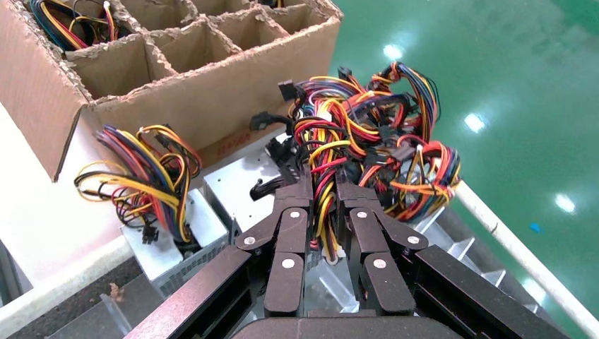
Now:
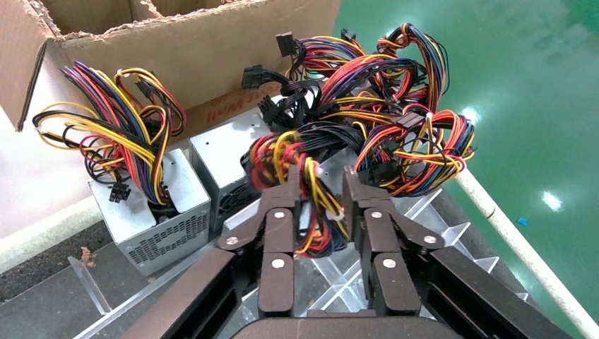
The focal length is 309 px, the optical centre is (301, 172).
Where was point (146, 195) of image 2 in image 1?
[172, 234]
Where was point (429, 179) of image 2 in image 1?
[424, 206]
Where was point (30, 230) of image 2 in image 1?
[67, 272]
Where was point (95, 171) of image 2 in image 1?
[125, 217]
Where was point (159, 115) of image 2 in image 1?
[177, 161]
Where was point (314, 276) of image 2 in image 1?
[327, 299]
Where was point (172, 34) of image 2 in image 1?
[185, 88]
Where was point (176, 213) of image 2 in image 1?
[199, 248]
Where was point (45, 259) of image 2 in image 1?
[78, 297]
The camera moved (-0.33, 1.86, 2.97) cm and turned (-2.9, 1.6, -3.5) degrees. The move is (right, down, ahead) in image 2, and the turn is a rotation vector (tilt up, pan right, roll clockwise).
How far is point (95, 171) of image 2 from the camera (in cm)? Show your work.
Match in image 1: (125, 217)
Lens distortion: small
Corrected for the turn = (125, 217) rotated by (2.9, -1.6, 3.5) degrees = (112, 191)
Disparity in y = 191 - 171 = 20 px
Pixels from centre = 191 - 172 = 19 px
Depth = (focal length × move down - pixels from centre × move ahead) / disparity = (309 × 1.86 - 19 × 2.97) / 20 = (574.74 - 56.43) / 20 = 518.31 / 20 = 25.9 cm
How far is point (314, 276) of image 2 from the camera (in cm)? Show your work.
Match in image 1: (327, 299)
Lens distortion: small
Corrected for the turn = (327, 299) rotated by (2.9, -1.6, 3.5) degrees = (311, 282)
Disparity in y = 282 - 276 = 6 px, too small to triangulate
Depth by eye ≈ 39.6 cm
